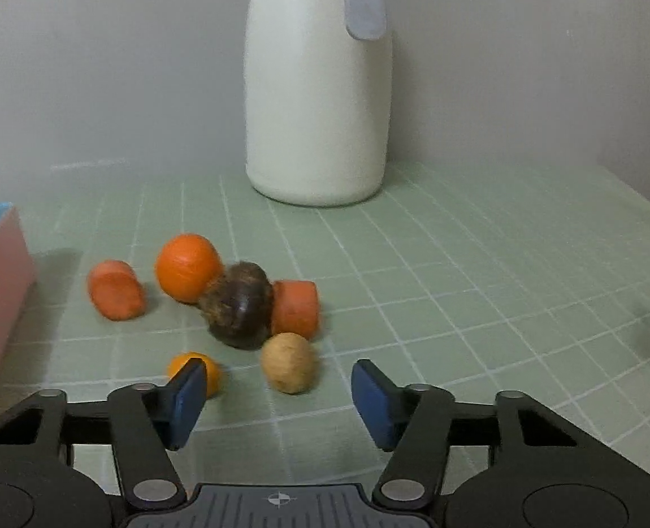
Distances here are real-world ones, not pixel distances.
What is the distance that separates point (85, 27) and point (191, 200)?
22.0 centimetres

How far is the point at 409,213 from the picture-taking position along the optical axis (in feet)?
1.16

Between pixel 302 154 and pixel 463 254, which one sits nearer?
pixel 463 254

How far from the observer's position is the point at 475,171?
0.47 metres

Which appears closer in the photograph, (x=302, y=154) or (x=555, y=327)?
(x=555, y=327)

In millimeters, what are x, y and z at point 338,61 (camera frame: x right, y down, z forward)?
(13, -150, 288)

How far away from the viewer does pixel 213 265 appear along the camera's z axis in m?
0.23

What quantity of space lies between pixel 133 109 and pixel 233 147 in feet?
0.38

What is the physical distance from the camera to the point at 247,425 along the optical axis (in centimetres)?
16.8

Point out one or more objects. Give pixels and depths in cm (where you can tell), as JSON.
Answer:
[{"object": "small orange", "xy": [214, 376]}, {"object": "dark brown fruit", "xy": [238, 303], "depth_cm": 19.2}, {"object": "tan nut", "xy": [289, 363], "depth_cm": 17.4}, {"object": "white jug", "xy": [317, 57], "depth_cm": 28.5}, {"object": "table", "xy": [478, 284], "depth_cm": 26.9}]

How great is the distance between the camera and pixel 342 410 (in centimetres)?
17.9

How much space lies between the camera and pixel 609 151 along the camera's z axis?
1.887ft

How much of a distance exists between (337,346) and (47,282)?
7.76 inches

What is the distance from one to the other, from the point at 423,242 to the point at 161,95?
296 millimetres

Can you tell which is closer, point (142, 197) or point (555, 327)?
point (555, 327)

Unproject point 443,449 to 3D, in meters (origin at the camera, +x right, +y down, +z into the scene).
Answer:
(0.024, 0.036, 0.075)

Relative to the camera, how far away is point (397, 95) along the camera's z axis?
448 millimetres

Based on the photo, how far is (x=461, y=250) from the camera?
0.31 meters
